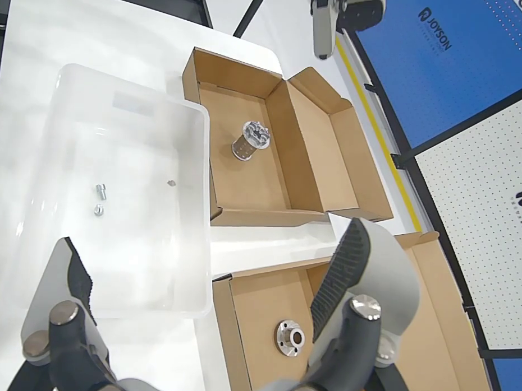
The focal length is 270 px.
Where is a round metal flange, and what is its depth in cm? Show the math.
Position in the image: (288, 333)
Endpoints: (290, 320), (290, 356)
Apparent span = 356 - 320 = 36 px
Real span ~ 5.3 cm
Depth = focal length * real span / apparent span = 270 * 5.3 / 36 = 39.8 cm
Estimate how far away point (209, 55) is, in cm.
50.9
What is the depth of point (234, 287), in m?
0.416
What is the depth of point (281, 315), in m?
0.438
